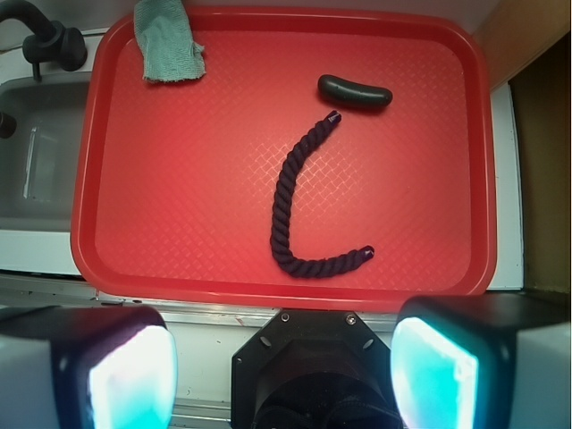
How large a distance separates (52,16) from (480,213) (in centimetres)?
50.9

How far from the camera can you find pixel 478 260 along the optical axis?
28.6 cm

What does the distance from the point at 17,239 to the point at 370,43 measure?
18.15 inches

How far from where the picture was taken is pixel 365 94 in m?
0.29

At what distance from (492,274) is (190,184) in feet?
1.04

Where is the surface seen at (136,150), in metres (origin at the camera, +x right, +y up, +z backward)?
(-0.143, 0.072, -0.306)

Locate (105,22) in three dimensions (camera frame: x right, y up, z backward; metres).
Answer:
(-0.191, 0.225, -0.315)

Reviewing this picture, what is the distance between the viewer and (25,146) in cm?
35.2

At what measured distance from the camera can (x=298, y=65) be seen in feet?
1.02

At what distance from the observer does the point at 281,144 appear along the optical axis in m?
0.30

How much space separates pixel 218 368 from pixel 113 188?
0.22 meters

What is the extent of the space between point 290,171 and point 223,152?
72 mm

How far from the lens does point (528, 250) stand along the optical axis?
296 mm

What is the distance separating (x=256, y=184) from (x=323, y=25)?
7.39 inches

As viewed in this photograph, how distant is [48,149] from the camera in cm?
34.6

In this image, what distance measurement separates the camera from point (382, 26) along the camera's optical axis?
0.30 m

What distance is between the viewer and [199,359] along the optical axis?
30.3cm

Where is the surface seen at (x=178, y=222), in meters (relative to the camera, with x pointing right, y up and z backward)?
(-0.096, -0.003, -0.301)
